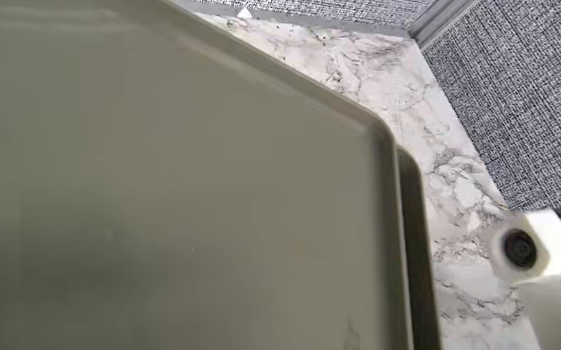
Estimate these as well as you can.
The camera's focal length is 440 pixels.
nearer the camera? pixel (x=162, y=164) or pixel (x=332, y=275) pixel (x=162, y=164)
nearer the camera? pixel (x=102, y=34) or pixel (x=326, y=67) pixel (x=102, y=34)
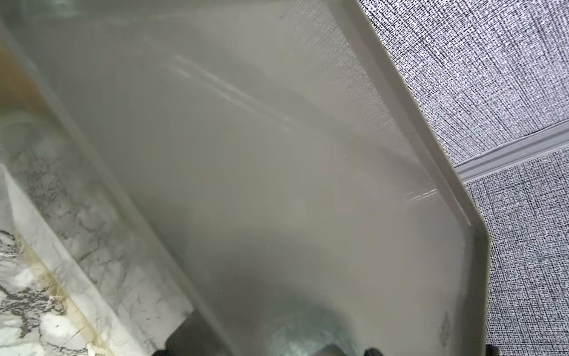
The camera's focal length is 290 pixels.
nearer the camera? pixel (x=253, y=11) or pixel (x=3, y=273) pixel (x=253, y=11)
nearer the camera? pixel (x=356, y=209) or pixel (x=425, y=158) pixel (x=356, y=209)
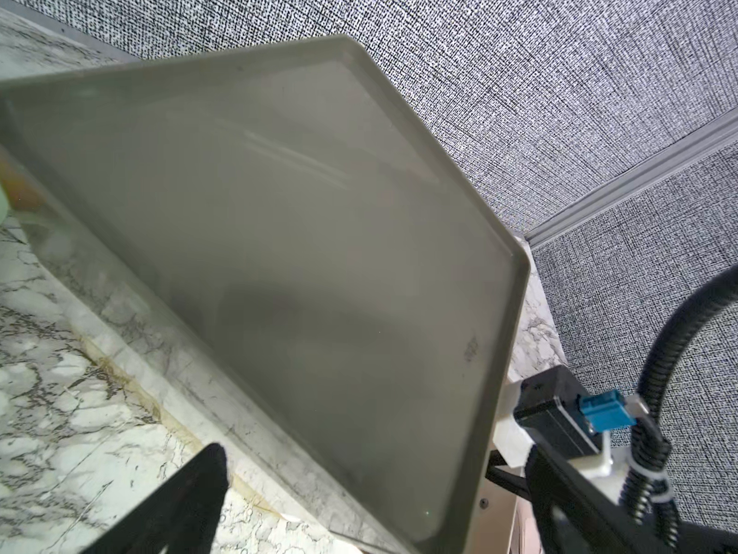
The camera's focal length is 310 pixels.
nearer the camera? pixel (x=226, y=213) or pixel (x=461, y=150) pixel (x=226, y=213)
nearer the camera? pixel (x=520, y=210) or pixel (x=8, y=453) pixel (x=8, y=453)
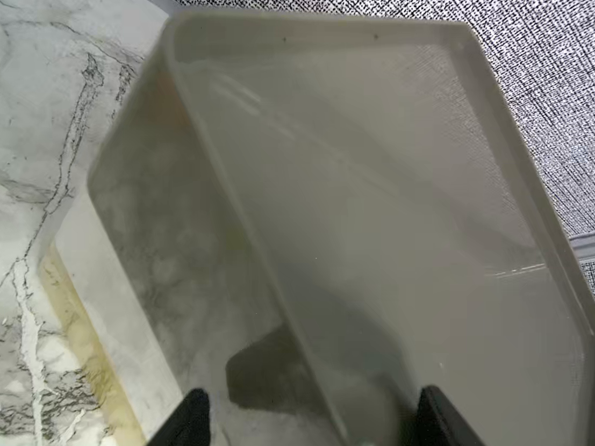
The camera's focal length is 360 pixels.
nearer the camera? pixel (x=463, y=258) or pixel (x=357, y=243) pixel (x=357, y=243)
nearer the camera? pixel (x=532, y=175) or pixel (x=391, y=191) pixel (x=391, y=191)
